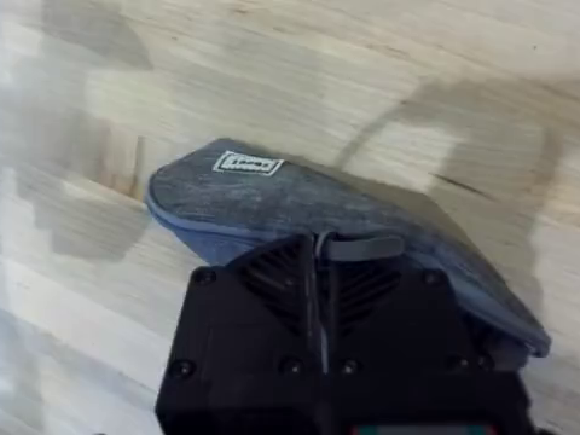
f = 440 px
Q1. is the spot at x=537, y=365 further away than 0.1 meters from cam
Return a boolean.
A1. true

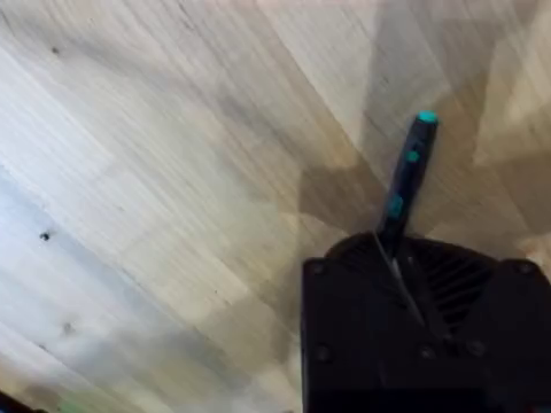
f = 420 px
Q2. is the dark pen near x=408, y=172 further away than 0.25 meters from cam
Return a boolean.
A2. false

